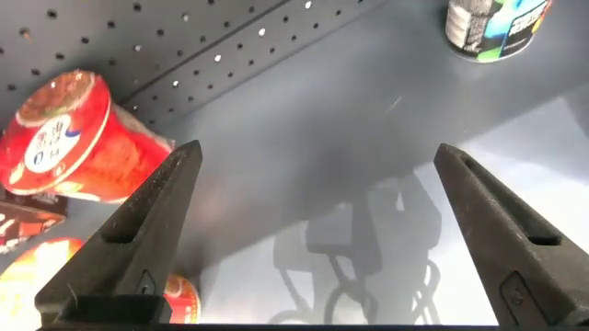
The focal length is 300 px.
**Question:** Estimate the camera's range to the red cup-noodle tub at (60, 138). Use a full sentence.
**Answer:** From where the picture was taken, the red cup-noodle tub at (60, 138) is about 21.2 cm away.

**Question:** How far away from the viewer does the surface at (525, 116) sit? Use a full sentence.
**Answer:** Measured from the camera, the surface at (525, 116) is 23.3 cm away.

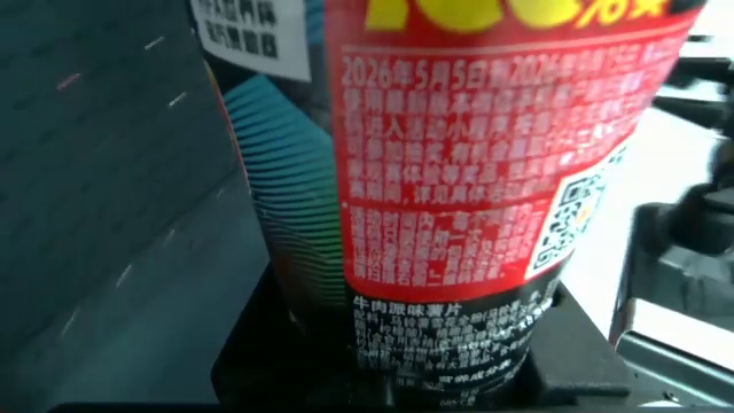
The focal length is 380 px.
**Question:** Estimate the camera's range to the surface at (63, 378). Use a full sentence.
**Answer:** From where the picture was taken, the surface at (63, 378) is about 30.8 cm away.

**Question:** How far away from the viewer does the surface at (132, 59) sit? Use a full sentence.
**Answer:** Measured from the camera, the surface at (132, 59) is 28.5 cm away.

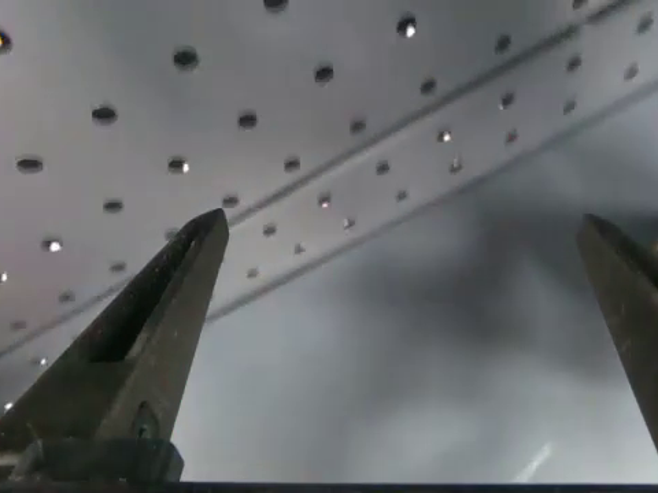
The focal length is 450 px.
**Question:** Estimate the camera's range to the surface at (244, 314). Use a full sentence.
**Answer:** From where the picture was taken, the surface at (244, 314) is about 21.7 cm away.

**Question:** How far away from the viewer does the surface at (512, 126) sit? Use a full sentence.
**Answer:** Measured from the camera, the surface at (512, 126) is 17.2 cm away.

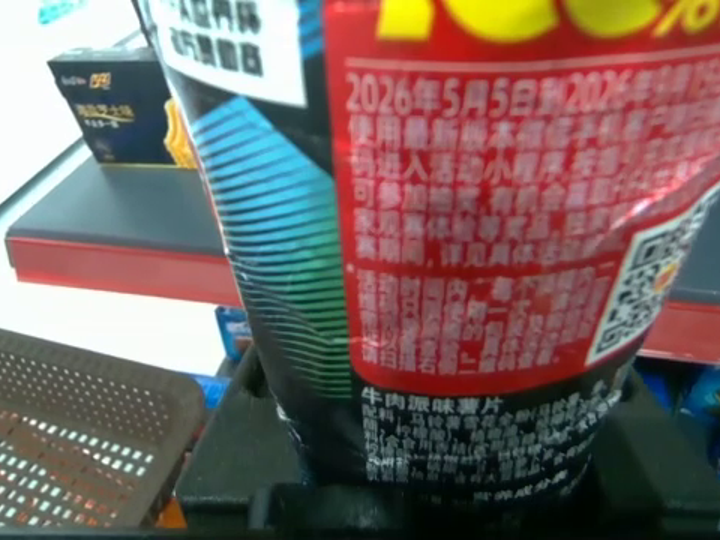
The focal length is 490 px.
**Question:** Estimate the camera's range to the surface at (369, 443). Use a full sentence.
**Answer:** From where the picture was taken, the surface at (369, 443) is about 6.5 cm away.

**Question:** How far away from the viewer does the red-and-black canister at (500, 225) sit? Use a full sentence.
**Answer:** Measured from the camera, the red-and-black canister at (500, 225) is 4.5 cm away.

